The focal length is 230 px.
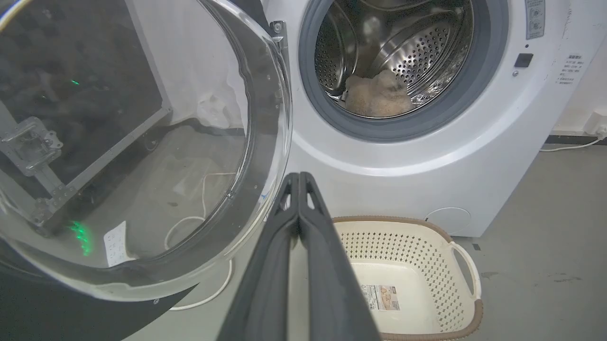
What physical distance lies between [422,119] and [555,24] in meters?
0.24

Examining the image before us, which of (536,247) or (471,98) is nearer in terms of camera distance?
(471,98)

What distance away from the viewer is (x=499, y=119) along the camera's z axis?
0.43 metres

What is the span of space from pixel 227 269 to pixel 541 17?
811 mm

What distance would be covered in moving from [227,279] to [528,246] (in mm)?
826

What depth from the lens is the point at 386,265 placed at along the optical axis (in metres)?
0.60

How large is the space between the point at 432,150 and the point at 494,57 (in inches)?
7.76

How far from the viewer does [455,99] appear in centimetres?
43.4

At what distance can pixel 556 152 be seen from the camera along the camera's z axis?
36.20 inches

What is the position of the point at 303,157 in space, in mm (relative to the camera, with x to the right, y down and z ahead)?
(1, -17, 531)

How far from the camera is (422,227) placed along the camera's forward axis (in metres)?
0.53

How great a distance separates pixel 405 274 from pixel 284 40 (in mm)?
599

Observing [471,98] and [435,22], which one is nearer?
[471,98]

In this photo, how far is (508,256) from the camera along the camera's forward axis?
599mm

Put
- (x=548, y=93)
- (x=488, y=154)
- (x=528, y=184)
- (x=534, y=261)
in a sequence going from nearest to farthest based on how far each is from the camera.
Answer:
(x=548, y=93) < (x=488, y=154) < (x=534, y=261) < (x=528, y=184)

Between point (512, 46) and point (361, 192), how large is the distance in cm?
39.2

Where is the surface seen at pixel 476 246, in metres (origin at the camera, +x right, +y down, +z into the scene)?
(0.486, 0.229, 0.634)

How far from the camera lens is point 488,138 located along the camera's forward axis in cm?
44.4

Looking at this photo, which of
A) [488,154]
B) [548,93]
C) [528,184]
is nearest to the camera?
[548,93]

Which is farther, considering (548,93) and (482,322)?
(482,322)

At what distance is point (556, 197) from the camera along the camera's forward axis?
29.00 inches

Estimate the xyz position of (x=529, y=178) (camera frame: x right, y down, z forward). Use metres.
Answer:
(0.830, 0.051, 0.814)

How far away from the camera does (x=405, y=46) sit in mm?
702
